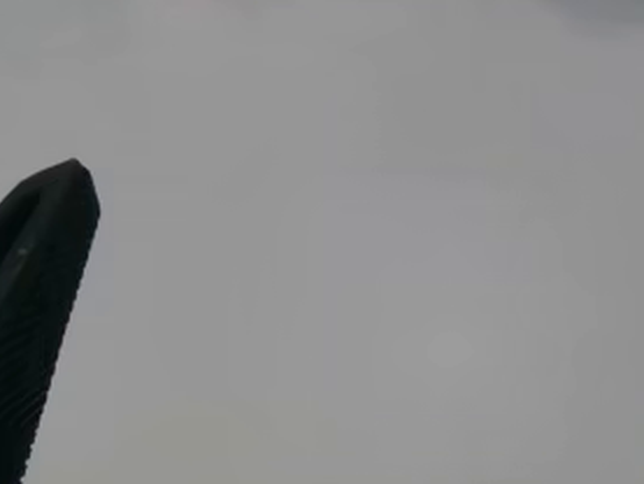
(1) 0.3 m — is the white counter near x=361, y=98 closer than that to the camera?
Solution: no
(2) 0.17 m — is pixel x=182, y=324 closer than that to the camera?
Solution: no
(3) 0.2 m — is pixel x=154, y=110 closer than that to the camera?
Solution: no
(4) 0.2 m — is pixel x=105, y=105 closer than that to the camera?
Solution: no
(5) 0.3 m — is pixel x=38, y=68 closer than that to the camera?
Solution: no
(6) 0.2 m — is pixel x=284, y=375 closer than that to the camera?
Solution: no
